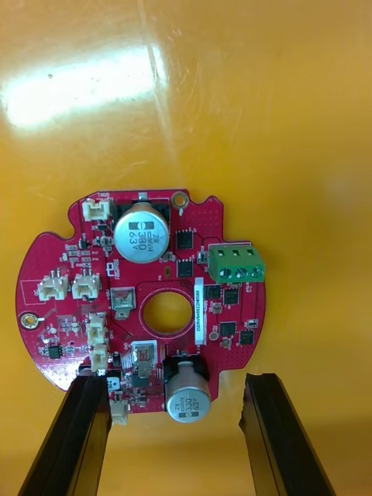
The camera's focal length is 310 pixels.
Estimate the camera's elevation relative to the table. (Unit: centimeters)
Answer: 10.6 cm
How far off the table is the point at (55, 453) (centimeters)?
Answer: 5.2 cm
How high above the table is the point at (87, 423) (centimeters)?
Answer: 4.3 cm
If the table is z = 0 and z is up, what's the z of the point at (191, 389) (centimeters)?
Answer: 1.9 cm
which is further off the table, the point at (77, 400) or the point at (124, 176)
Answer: the point at (77, 400)
